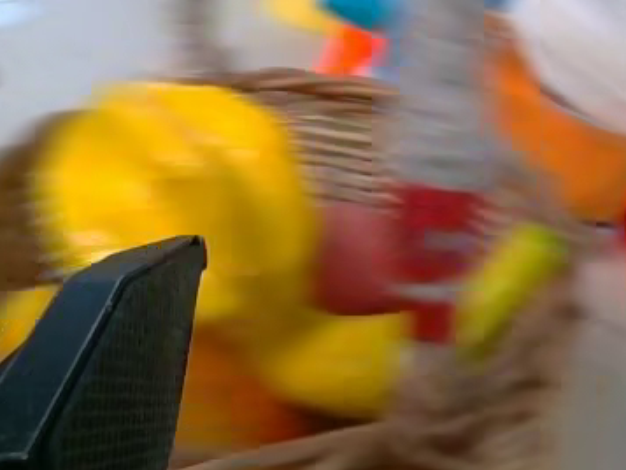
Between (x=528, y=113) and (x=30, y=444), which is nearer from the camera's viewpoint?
(x=30, y=444)

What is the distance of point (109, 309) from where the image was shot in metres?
0.07

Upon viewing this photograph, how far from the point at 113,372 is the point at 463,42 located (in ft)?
0.24

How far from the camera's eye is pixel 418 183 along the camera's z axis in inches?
4.38

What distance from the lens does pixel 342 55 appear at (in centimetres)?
42.6

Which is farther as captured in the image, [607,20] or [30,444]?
[607,20]

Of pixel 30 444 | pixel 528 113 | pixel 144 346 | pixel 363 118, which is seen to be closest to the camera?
pixel 30 444

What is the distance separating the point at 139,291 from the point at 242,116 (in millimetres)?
105

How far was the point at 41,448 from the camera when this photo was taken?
60mm

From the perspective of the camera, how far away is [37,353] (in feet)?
0.22

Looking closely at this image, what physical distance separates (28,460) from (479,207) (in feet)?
0.26

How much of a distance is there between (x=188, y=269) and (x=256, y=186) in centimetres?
7.0

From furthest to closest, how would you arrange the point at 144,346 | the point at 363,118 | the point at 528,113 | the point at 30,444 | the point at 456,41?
1. the point at 528,113
2. the point at 363,118
3. the point at 456,41
4. the point at 144,346
5. the point at 30,444

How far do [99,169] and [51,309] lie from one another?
0.362 feet

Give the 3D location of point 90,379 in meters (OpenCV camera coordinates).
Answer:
(-0.021, 0.014, 0.067)

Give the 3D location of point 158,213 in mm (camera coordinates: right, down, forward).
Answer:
(-36, -5, 168)

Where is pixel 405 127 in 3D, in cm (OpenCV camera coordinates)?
(1.5, -1.7, 11.1)

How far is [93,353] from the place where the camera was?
0.07 metres

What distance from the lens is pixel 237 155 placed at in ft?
0.56

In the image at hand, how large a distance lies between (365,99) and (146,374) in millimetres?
205

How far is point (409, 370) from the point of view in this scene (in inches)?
5.04

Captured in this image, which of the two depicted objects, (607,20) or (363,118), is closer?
(363,118)

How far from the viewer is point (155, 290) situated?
8.5 centimetres
